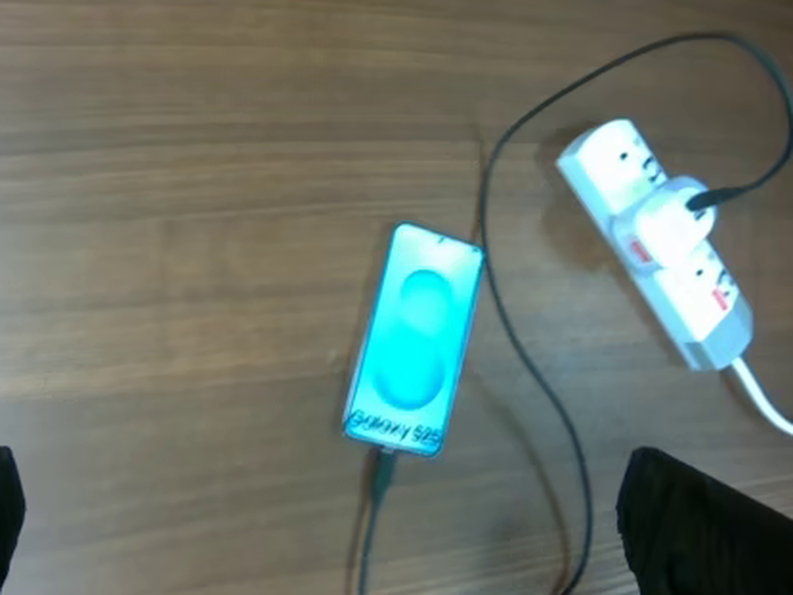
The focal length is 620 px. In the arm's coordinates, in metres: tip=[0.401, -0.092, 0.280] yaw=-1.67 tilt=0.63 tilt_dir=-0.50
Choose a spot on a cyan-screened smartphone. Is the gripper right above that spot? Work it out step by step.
Cyan-screened smartphone: pixel (413, 347)
Going straight down, the gripper lands at: (191, 370)
Error right in the image ≈ 0.144 m
Error up in the image ≈ 0.015 m
Image right, in the arm's axes = (cos(yaw), sin(yaw)) = (cos(-1.67), sin(-1.67)) = (-0.099, -0.995)
Image up, in the arm's axes = (-sin(yaw), cos(yaw)) = (0.995, -0.099)
Move = error right × image right + error up × image up = 0.144 × (-0.099, -0.995) + 0.015 × (0.995, -0.099) = (0.001, -0.145) m
Target = tip + move = (0.401, -0.092) + (0.001, -0.145) = (0.402, -0.237) m
Length of the move = √(0.001² + (-0.145)²) = 0.145 m
Lined up (within 0.02 m)? 0.145 ≥ 0.02, so no
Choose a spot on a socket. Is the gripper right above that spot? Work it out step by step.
Socket: pixel (608, 165)
Going straight down, the gripper lands at: (191, 370)
Error right in the image ≈ 0.292 m
Error up in the image ≈ 0.149 m
Image right, in the arm's axes = (cos(yaw), sin(yaw)) = (cos(-1.67), sin(-1.67)) = (-0.099, -0.995)
Image up, in the arm's axes = (-sin(yaw), cos(yaw)) = (0.995, -0.099)
Move = error right × image right + error up × image up = 0.292 × (-0.099, -0.995) + 0.149 × (0.995, -0.099) = (0.119, -0.305) m
Target = tip + move = (0.401, -0.092) + (0.119, -0.305) = (0.520, -0.397) m
Length of the move = √(0.119² + (-0.305)²) = 0.327 m
Lined up (within 0.02 m)? 0.327 ≥ 0.02, so no
